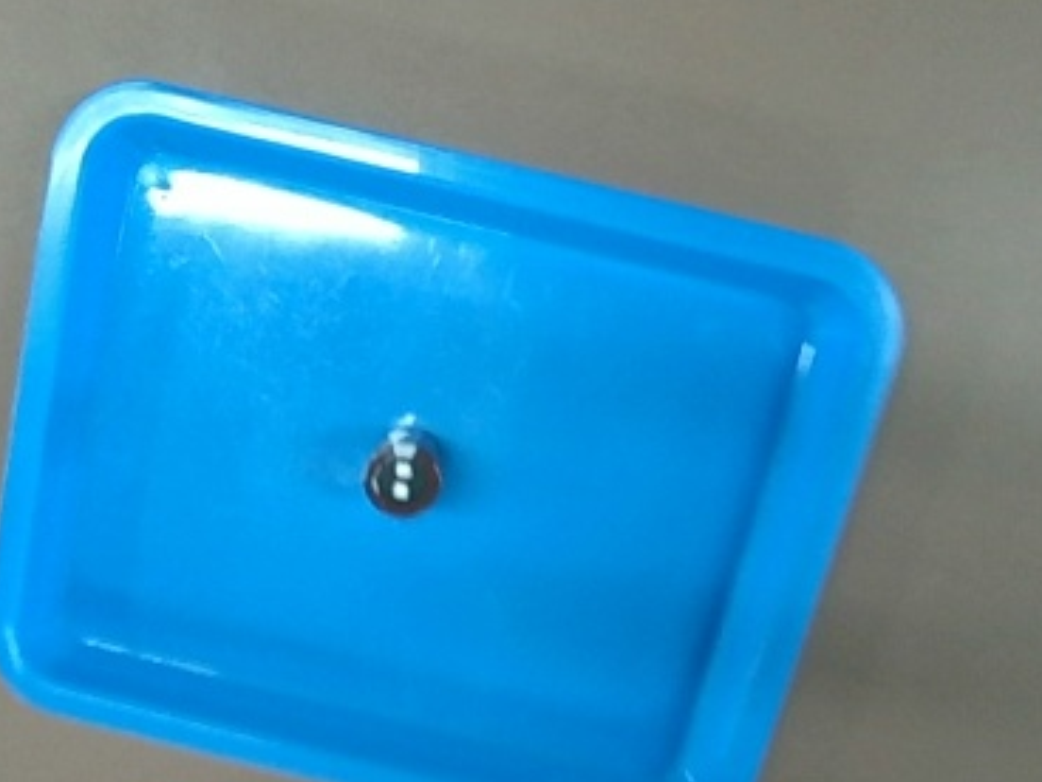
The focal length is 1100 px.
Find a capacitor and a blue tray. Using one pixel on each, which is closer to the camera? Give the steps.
Capacitor: pixel (403, 471), depth ≈ 42.5 cm
Blue tray: pixel (97, 655), depth ≈ 49.1 cm
Comparison: 42.5 < 49.1
Closer: capacitor
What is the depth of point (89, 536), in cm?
48.4
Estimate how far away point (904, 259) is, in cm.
43.4
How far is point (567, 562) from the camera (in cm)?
47.2
